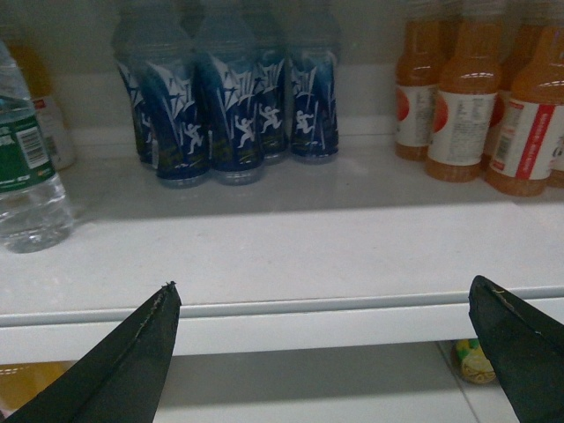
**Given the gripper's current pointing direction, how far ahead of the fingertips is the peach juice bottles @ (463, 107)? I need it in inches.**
12.6

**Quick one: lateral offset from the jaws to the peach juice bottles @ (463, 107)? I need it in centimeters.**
right by 18.1

